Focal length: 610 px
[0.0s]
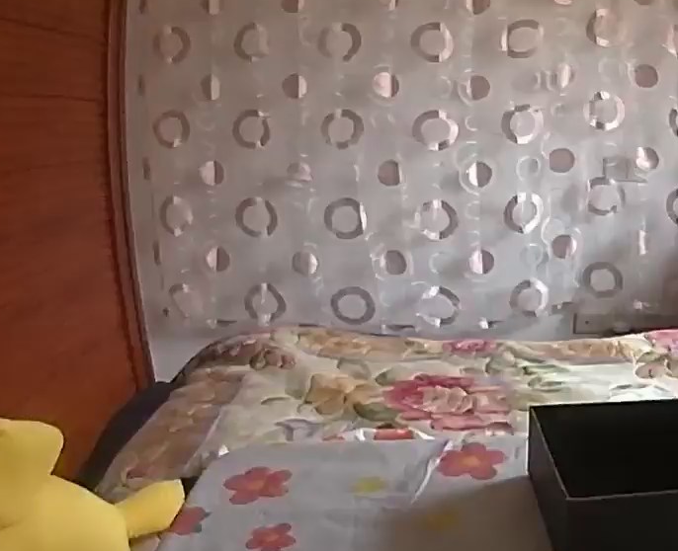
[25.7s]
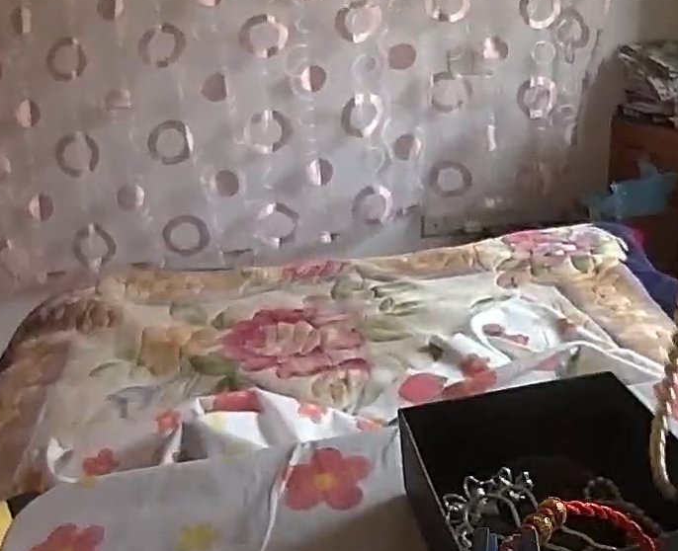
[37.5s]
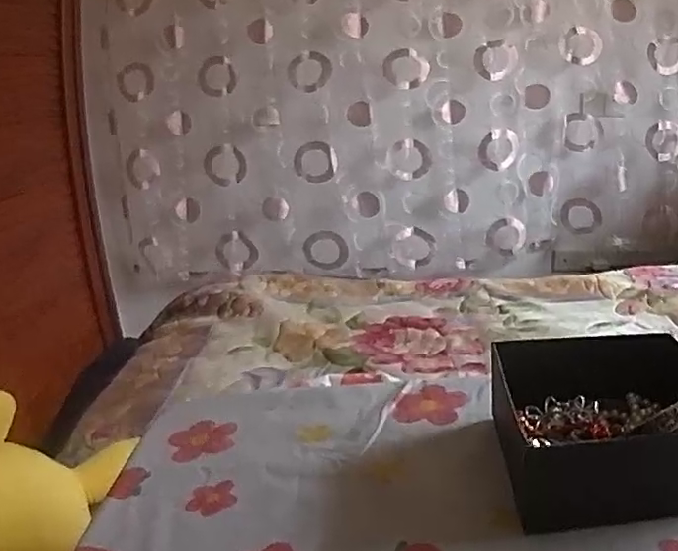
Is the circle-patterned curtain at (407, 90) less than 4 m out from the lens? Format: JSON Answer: {"result": true}
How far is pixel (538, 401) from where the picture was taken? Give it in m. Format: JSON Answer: {"result_m": 0.38}
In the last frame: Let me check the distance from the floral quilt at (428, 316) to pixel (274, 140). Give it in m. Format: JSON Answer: {"result_m": 1.08}
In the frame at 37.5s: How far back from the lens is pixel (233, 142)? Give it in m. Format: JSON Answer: {"result_m": 2.14}
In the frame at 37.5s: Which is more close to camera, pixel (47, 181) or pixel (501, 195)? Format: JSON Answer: {"result": "pixel (47, 181)"}
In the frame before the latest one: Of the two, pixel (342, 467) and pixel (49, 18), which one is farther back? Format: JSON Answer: {"result": "pixel (49, 18)"}
